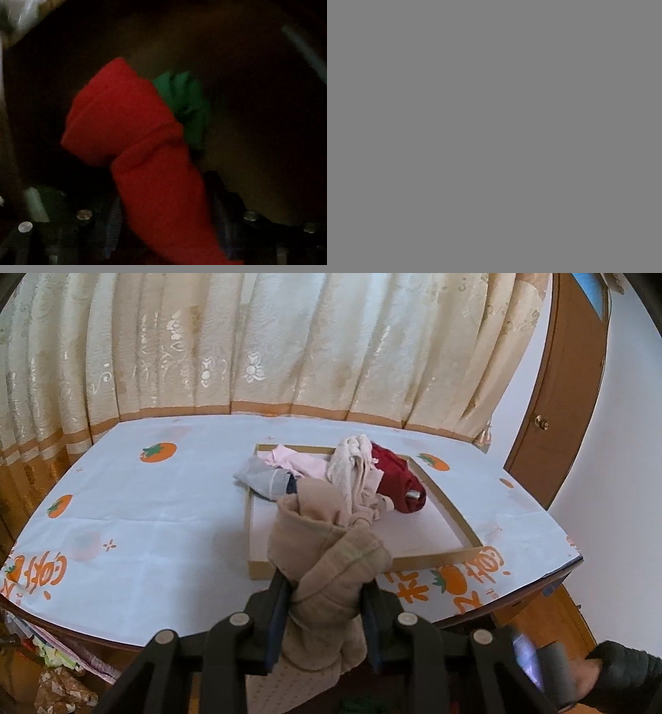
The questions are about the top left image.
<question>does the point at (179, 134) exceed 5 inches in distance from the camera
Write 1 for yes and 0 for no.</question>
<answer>0</answer>
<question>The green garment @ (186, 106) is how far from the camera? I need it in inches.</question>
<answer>~6.4 inches</answer>
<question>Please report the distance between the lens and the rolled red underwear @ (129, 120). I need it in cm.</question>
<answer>~9.3 centimetres</answer>
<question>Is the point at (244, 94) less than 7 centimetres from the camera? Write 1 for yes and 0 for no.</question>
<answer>0</answer>
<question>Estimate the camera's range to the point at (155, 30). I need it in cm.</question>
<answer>~21.5 centimetres</answer>
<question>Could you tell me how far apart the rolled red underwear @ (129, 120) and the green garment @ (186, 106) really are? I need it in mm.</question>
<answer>~79 millimetres</answer>
